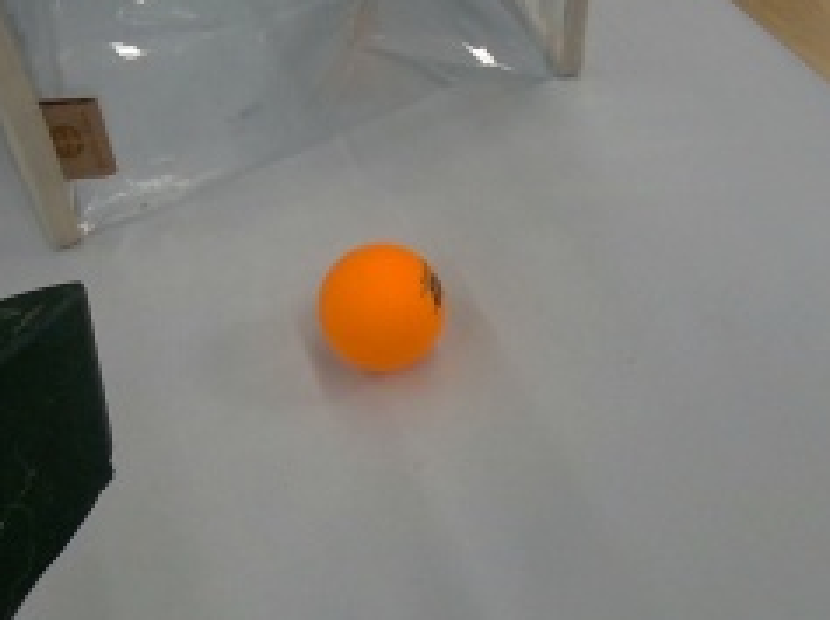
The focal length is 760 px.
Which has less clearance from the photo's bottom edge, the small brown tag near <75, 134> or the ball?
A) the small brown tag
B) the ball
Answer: B)
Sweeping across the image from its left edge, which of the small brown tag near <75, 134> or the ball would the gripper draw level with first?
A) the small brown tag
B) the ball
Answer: A)
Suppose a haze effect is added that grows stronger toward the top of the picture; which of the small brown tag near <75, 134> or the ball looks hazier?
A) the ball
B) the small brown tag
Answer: B)
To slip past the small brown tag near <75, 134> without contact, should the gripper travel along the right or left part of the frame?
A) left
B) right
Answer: B)
